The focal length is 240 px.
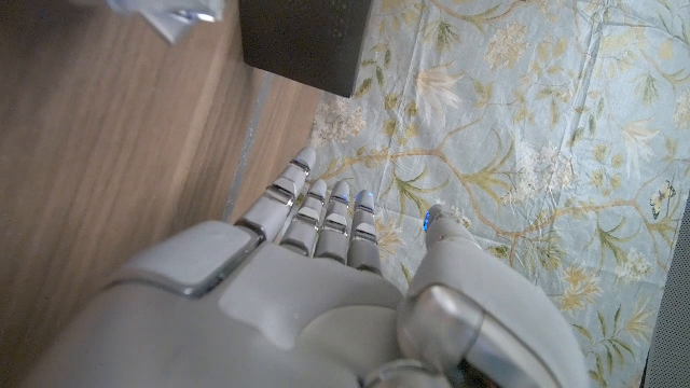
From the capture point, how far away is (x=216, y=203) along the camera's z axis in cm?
21.7

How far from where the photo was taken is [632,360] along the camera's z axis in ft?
1.735

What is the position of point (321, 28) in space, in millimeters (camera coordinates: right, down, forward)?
(-20, -116, 173)

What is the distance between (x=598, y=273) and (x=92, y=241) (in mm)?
769

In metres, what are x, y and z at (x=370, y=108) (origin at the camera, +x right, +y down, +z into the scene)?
(0.043, -0.181, 0.498)

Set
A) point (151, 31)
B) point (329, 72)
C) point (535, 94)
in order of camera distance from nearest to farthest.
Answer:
point (151, 31), point (329, 72), point (535, 94)

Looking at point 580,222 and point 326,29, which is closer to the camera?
point 326,29

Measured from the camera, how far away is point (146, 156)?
0.132 metres

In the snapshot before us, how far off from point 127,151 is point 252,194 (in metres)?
0.176

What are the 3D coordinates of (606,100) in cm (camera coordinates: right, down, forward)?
(51.6, -18.9, 48.2)

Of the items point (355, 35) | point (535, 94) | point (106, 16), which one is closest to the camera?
point (106, 16)

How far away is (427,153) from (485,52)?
0.213 meters

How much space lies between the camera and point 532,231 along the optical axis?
493 mm

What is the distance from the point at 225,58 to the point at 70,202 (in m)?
0.126

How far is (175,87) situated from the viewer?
14.0cm

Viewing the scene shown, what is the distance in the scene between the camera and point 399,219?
499mm

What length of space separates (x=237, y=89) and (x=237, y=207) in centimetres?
11.4

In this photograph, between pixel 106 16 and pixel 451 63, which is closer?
pixel 106 16

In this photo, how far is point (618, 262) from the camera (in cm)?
51.3

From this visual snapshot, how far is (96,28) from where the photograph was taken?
0.094 m

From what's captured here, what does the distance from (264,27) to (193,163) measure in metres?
0.108

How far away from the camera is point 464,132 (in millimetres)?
483
